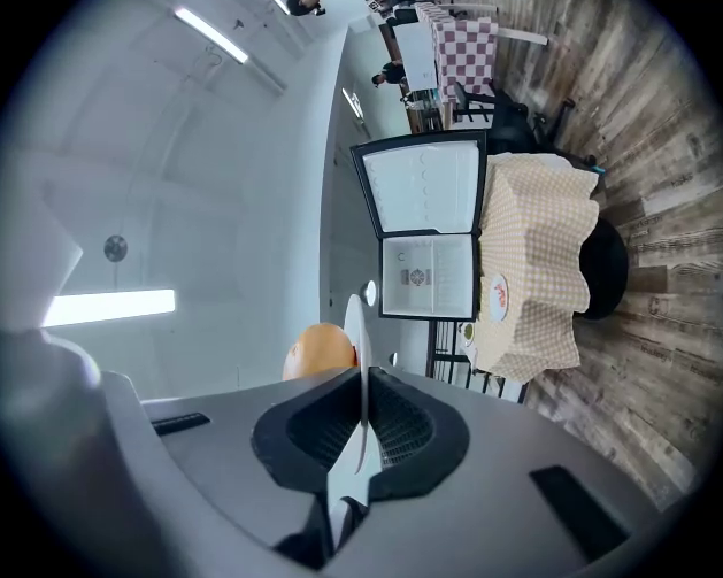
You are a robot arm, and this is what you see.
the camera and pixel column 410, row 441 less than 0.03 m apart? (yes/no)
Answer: No
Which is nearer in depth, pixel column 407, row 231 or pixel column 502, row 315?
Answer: Looks like pixel column 502, row 315.
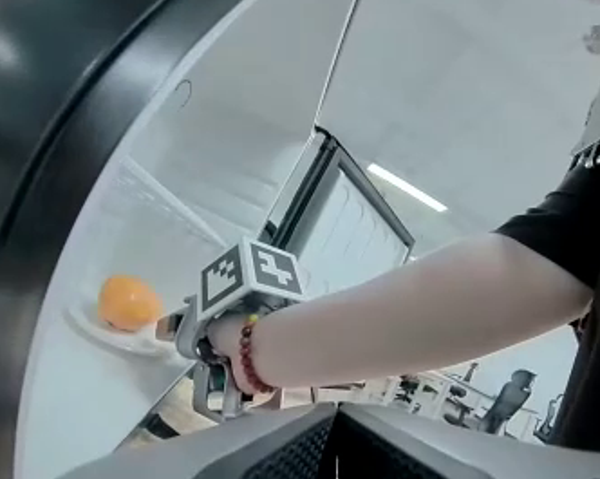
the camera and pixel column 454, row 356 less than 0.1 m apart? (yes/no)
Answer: No
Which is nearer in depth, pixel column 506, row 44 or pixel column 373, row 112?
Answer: Looks like pixel column 506, row 44.
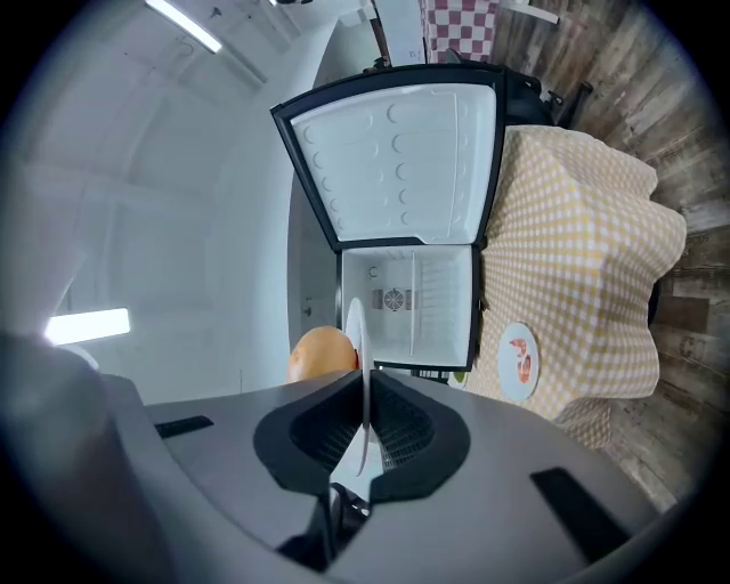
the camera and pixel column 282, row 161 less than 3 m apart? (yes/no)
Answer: Yes
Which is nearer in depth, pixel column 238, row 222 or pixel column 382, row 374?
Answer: Looks like pixel column 382, row 374.
